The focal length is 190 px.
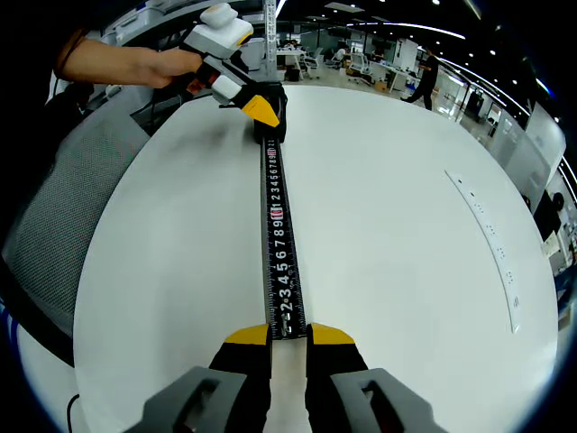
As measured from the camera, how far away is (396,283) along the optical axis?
14.6 cm

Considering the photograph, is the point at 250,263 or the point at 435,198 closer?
the point at 250,263

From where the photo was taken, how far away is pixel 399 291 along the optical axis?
0.465ft

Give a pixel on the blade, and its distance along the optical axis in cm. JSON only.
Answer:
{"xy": [278, 244], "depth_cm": 14.5}

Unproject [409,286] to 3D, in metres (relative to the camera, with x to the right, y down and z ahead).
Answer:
(0.109, 0.051, 0.144)

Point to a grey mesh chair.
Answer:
(63, 225)

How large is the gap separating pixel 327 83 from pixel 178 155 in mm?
3899

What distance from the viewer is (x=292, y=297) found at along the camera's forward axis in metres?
0.118

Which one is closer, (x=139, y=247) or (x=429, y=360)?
(x=429, y=360)

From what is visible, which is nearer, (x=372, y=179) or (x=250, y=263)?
(x=250, y=263)

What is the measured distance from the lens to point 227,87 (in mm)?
172

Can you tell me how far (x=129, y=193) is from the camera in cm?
20.7

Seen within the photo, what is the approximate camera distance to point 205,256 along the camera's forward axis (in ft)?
0.519

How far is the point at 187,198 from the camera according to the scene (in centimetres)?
19.7

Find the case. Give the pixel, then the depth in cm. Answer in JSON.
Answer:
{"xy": [272, 132], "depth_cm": 23.4}

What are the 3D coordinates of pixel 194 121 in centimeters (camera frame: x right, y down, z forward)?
(-20.9, -23.7, 32.6)

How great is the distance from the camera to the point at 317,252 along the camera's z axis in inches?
6.42

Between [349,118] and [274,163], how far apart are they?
225 mm

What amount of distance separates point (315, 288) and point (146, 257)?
0.557ft
